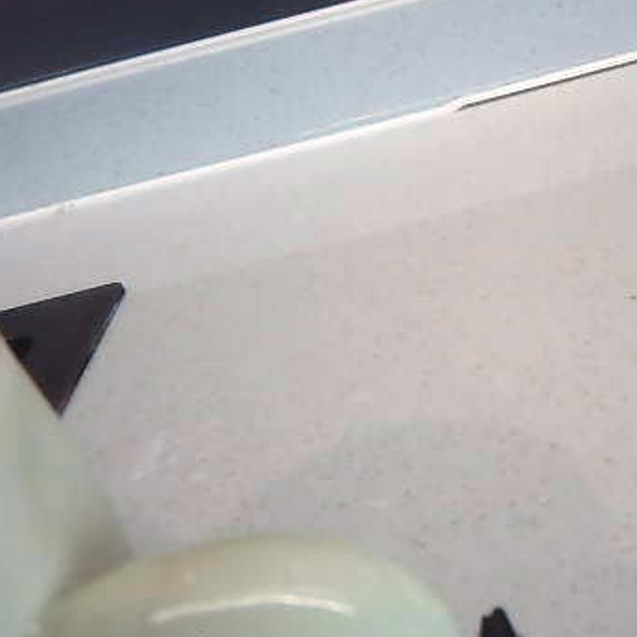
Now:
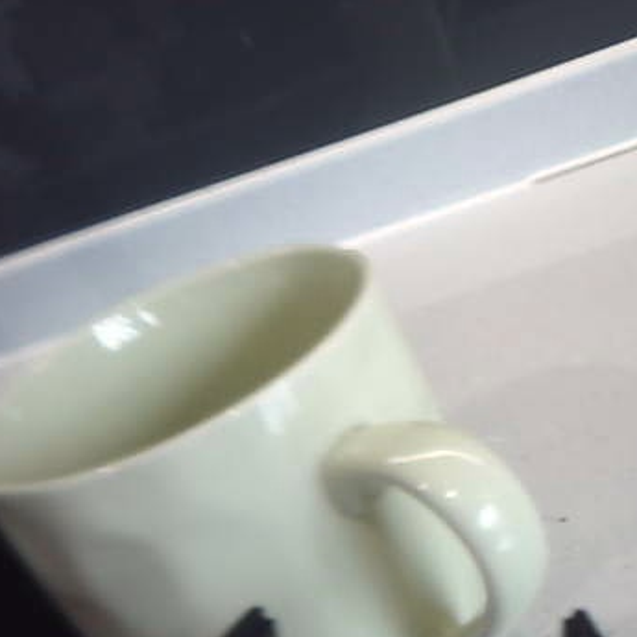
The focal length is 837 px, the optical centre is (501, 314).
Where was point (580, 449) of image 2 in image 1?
[500, 536]
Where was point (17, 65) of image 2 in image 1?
out of view
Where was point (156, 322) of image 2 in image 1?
out of view
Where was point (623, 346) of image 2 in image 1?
[566, 362]
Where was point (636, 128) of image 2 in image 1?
[589, 50]
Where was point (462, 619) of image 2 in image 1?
out of view
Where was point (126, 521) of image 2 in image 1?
out of view
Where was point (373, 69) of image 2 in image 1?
out of view
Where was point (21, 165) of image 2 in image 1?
out of view
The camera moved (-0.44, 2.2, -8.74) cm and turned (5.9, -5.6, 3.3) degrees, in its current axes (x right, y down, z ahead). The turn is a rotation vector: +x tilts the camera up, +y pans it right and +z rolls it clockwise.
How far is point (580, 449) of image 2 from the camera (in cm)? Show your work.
Match in image 1: (500, 536)
Lens distortion: small
Corrected for the turn = (500, 536) rotated by (-5.9, 5.6, -3.3) degrees = (599, 630)
Shift in y = 630 − 449 = 181 px
Pixels from centre = 630 − 314 = 316 px
Depth = (focal length × move down − pixels from centre × move ahead) / shift = (837 × 2.2 − 316 × (-8.74)) / 181 = (1841.4 − (-2761.84)) / 181 = 4603.24 / 181 = 25.4 cm
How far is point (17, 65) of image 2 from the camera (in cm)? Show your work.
Match in image 1: out of view, so can't triangulate
Depth ≈ 47.4 cm
